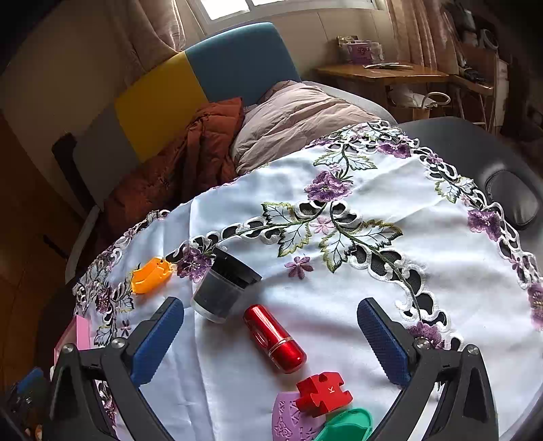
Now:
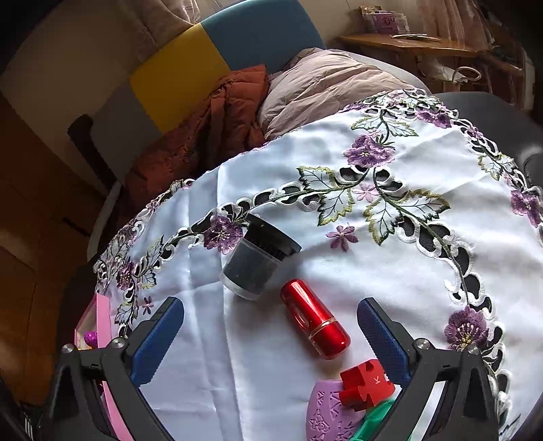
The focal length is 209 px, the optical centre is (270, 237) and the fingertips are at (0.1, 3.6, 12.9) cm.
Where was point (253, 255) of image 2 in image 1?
[219, 284]
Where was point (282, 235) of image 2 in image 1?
[244, 266]
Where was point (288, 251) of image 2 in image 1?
[250, 280]
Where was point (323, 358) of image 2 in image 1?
[282, 373]
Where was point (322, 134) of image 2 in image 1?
[287, 171]
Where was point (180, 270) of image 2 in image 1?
[155, 296]
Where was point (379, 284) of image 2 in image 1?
[333, 307]
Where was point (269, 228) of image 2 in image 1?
[232, 260]
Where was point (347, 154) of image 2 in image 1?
[308, 189]
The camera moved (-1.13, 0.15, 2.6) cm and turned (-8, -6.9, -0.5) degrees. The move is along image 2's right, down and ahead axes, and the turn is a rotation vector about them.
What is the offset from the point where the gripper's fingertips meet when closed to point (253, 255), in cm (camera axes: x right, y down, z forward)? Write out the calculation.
Match in image 1: (219, 284)
Lens distortion: small
Without the rotation = (219, 284) rotated by (8, 6.9, 0.5) degrees = (246, 253)
Shift in x = 246 - 253 = -7 px, too small to triangulate
Estimated depth: about 16.8 cm
Right of the camera = (x - centre x) * depth / focal length = (253 - 270) * 16.8 / 209 = -1.4 cm
Down from the camera = (y - centre y) * depth / focal length = (255 - 237) * 16.8 / 209 = 1.4 cm
From the fingertips = (right, down, depth) - fingertips = (-1.4, 1.4, 16.8) - (0.1, 3.6, 12.9) = (-1.5, -2.2, 3.9) cm
Between the fingers? no
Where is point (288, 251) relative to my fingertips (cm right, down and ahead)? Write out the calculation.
Match in image 1: (250, 280)
Lens distortion: too large to triangulate
Estimated depth: about 17.5 cm
Right of the camera = (x - centre x) * depth / focal length = (288 - 270) * 17.5 / 209 = 1.5 cm
Down from the camera = (y - centre y) * depth / focal length = (251 - 237) * 17.5 / 209 = 1.2 cm
From the fingertips = (right, down, depth) - fingertips = (1.5, 1.2, 17.5) - (0.1, 3.6, 12.9) = (1.4, -2.4, 4.6) cm
Between the fingers? no
